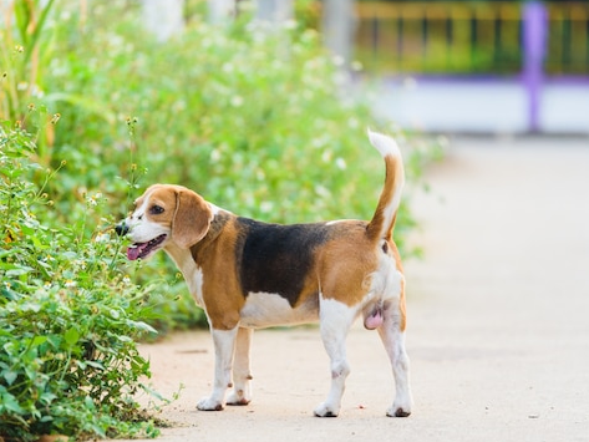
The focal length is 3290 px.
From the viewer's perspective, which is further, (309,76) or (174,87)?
(309,76)

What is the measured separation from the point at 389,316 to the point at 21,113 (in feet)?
16.5

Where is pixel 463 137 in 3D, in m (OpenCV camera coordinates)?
(3.40, -1.68, 66.21)

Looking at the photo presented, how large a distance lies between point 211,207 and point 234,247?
0.70 feet

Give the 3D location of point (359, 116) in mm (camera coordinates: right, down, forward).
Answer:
(542, -875, 27566)

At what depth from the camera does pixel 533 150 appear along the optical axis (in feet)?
191

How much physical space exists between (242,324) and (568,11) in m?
60.0

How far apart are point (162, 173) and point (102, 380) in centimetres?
781

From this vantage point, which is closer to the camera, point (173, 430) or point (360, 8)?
point (173, 430)

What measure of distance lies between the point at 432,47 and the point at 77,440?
203 feet

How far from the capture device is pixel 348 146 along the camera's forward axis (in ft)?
79.4

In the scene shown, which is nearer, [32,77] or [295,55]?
[32,77]

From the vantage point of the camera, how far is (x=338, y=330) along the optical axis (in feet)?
43.2

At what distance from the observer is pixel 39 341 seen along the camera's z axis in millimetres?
11597

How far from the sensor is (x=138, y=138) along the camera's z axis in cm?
1985

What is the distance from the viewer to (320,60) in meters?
27.5

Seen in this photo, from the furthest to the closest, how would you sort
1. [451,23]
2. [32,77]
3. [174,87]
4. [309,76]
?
[451,23]
[309,76]
[174,87]
[32,77]

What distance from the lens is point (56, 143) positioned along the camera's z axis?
1962 cm

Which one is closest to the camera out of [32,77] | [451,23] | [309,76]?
[32,77]

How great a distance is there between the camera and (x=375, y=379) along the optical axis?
51.7ft

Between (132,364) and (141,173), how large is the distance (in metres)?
1.25

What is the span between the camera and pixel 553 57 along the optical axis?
7272 centimetres

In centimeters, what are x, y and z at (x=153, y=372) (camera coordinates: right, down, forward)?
(-67, 73, 1574)
